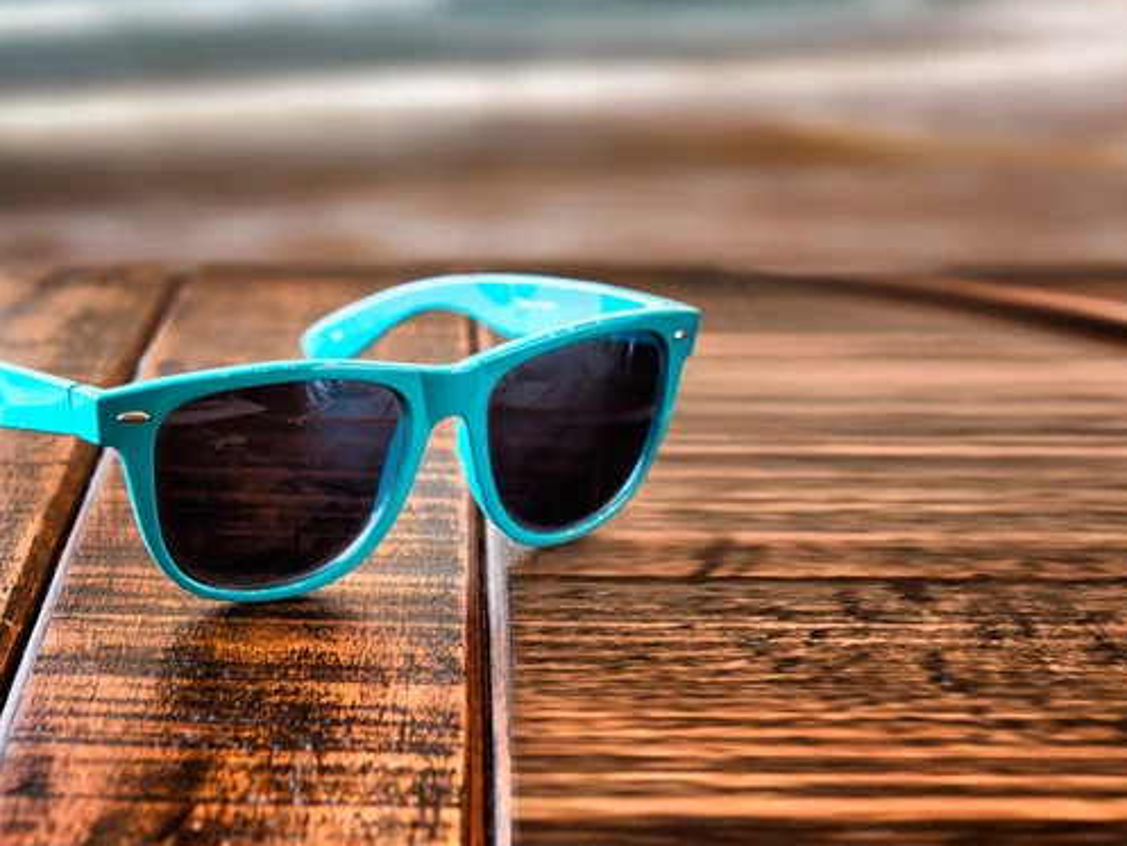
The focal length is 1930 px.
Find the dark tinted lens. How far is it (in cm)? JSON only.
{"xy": [273, 477], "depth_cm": 35.1}
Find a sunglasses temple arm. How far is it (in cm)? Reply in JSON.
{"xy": [472, 302], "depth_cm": 44.0}
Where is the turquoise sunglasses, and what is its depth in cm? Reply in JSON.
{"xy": [366, 425], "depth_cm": 35.3}
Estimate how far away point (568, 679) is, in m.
0.316
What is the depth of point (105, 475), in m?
0.382
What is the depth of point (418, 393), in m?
0.356
